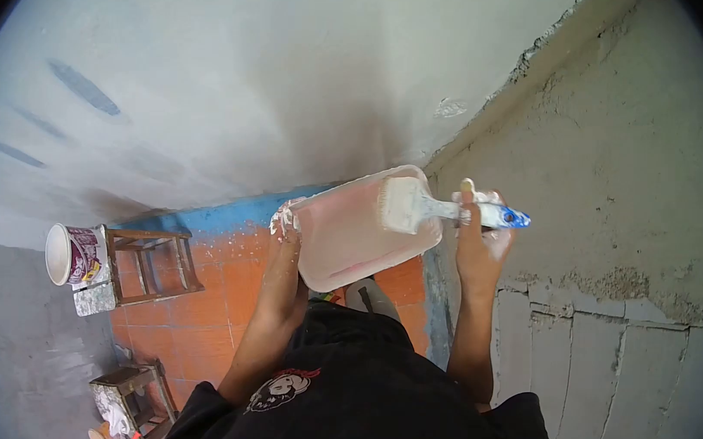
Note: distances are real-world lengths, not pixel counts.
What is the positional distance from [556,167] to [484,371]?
0.581 meters

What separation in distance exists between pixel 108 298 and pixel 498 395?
1.609 meters

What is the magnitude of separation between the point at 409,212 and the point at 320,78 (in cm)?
43.8

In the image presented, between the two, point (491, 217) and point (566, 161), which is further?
point (566, 161)

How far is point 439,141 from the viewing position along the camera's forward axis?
927 mm

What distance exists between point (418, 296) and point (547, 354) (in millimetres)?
802

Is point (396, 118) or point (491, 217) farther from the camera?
point (396, 118)

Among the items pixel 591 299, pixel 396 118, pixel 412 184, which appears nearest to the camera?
pixel 412 184

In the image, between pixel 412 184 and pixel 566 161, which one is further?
pixel 566 161

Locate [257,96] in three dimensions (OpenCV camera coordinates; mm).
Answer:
(-220, -296, 559)

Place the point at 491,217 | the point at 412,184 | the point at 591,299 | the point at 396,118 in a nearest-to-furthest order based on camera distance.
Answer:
1. the point at 491,217
2. the point at 412,184
3. the point at 591,299
4. the point at 396,118

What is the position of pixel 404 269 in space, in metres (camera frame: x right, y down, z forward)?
(0.271, 0.251, 1.327)

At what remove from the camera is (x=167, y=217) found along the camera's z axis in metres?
1.316

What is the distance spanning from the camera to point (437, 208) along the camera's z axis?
0.285m

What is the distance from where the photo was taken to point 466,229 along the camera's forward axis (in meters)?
0.249

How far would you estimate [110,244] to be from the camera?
643 millimetres

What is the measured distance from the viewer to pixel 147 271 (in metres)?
1.196

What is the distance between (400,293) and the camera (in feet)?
4.317

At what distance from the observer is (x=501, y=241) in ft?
0.812

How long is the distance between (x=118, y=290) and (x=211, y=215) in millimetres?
755

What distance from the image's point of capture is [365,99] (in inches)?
25.20

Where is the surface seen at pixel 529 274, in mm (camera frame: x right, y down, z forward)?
(593, 169, 725)

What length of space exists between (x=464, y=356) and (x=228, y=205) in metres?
1.372
